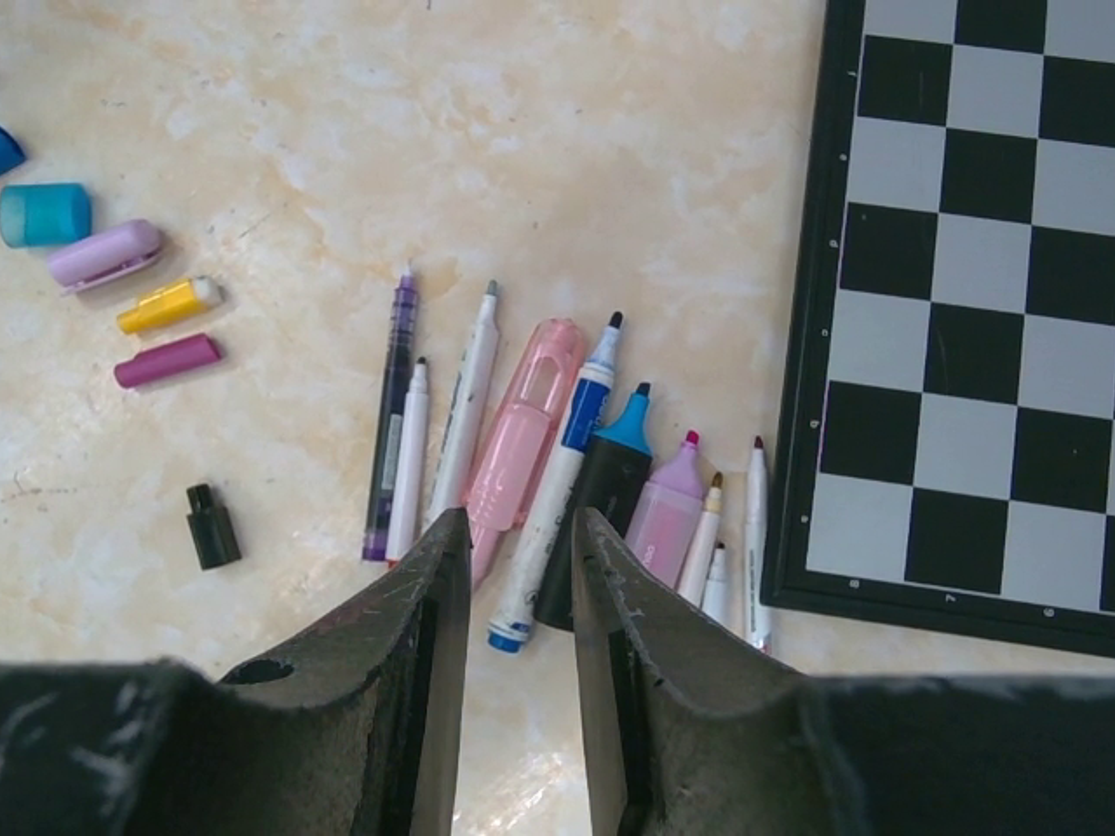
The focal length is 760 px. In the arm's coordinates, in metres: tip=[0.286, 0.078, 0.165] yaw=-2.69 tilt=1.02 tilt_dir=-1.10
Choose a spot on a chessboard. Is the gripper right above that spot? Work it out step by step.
Chessboard: pixel (1027, 488)
Where the gripper would land: (534, 533)
Gap right in the picture ≈ 0.183 m
Gap up in the picture ≈ 0.017 m
Picture right, in the arm's axes = (cos(yaw), sin(yaw)) = (cos(-2.69), sin(-2.69)) = (-0.900, -0.436)
Picture up, in the arm's axes = (-sin(yaw), cos(yaw)) = (0.436, -0.900)
Move = gap right × picture right + gap up × picture up = 0.183 × (-0.900, -0.436) + 0.017 × (0.436, -0.900) = (-0.157, -0.095) m
New position = tip + move = (0.286, 0.078) + (-0.157, -0.095) = (0.129, -0.017) m
Distance to move = √((-0.157)² + (-0.095)²) = 0.184 m
Lined up (within 0.02 m)? 0.184 ≥ 0.02, so no
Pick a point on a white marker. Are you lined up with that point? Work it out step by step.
White marker: pixel (594, 375)
Where the gripper would land: (534, 533)
Gap right in the picture ≈ 0.023 m
Gap up in the picture ≈ 0.061 m
Picture right, in the arm's axes = (cos(yaw), sin(yaw)) = (cos(-2.69), sin(-2.69)) = (-0.900, -0.436)
Picture up, in the arm's axes = (-sin(yaw), cos(yaw)) = (0.436, -0.900)
Move = gap right × picture right + gap up × picture up = 0.023 × (-0.900, -0.436) + 0.061 × (0.436, -0.900) = (0.006, -0.065) m
New position = tip + move = (0.286, 0.078) + (0.006, -0.065) = (0.292, 0.013) m
Distance to move = √(0.006² + (-0.065)²) = 0.065 m
Lined up (within 0.02 m)? 0.065 ≥ 0.02, so no
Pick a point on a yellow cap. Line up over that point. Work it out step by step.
Yellow cap: pixel (180, 300)
Where the gripper would land: (534, 533)
Gap right in the picture ≈ -0.144 m
Gap up in the picture ≈ 0.092 m
Picture right, in the arm's axes = (cos(yaw), sin(yaw)) = (cos(-2.69), sin(-2.69)) = (-0.900, -0.436)
Picture up, in the arm's axes = (-sin(yaw), cos(yaw)) = (0.436, -0.900)
Move = gap right × picture right + gap up × picture up = -0.144 × (-0.900, -0.436) + 0.092 × (0.436, -0.900) = (0.170, -0.020) m
New position = tip + move = (0.286, 0.078) + (0.170, -0.020) = (0.456, 0.058) m
Distance to move = √(0.170² + (-0.020)²) = 0.171 m
Lined up before the move (within 0.02 m)? 0.171 ≥ 0.02, so no
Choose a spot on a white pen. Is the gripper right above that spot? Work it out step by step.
White pen: pixel (473, 384)
Where the gripper would land: (534, 533)
Gap right in the picture ≈ -0.025 m
Gap up in the picture ≈ 0.059 m
Picture right, in the arm's axes = (cos(yaw), sin(yaw)) = (cos(-2.69), sin(-2.69)) = (-0.900, -0.436)
Picture up, in the arm's axes = (-sin(yaw), cos(yaw)) = (0.436, -0.900)
Move = gap right × picture right + gap up × picture up = -0.025 × (-0.900, -0.436) + 0.059 × (0.436, -0.900) = (0.048, -0.042) m
New position = tip + move = (0.286, 0.078) + (0.048, -0.042) = (0.334, 0.036) m
Distance to move = √(0.048² + (-0.042)²) = 0.064 m
Lined up (within 0.02 m)? 0.064 ≥ 0.02, so no
